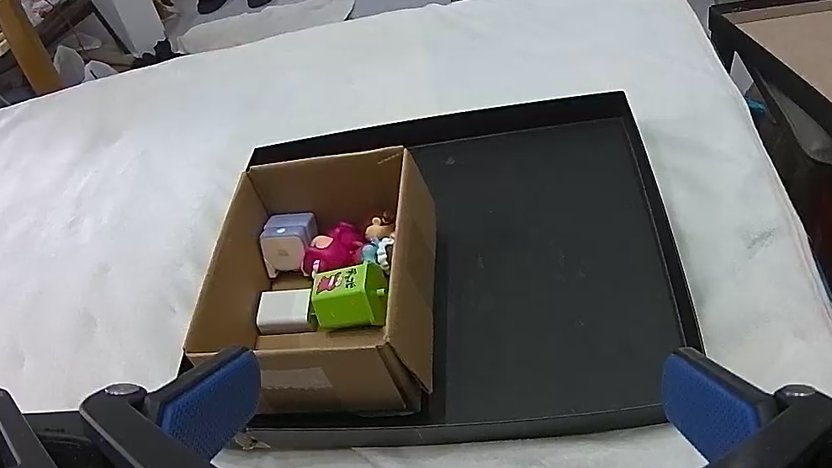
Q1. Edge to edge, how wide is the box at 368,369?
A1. I'd say 17.7 cm.

